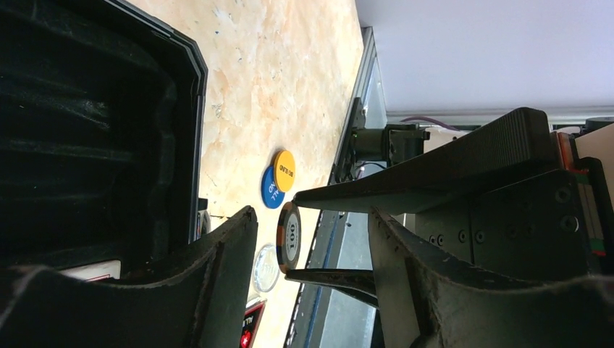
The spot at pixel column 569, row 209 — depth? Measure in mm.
about 106 mm

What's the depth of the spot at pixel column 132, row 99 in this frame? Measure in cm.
about 16.2 cm

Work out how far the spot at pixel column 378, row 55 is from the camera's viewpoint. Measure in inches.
about 31.3 in

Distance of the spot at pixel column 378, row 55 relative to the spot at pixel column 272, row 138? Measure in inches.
about 22.2 in

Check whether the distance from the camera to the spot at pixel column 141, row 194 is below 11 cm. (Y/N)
N

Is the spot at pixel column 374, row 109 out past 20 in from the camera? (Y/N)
Y

